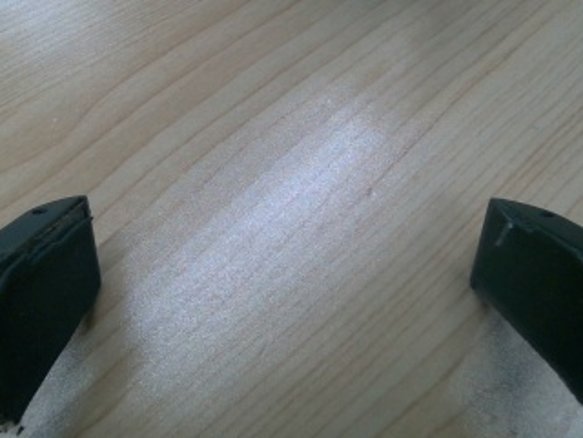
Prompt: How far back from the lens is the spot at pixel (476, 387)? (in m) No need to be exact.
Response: 0.09 m

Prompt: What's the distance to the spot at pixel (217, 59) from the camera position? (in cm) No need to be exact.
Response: 12 cm

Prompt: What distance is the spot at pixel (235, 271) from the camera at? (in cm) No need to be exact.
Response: 10 cm

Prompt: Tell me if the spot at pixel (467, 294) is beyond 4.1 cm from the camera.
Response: yep

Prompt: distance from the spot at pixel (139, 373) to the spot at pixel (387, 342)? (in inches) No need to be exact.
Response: 2 in

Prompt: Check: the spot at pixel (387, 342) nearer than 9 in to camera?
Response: yep

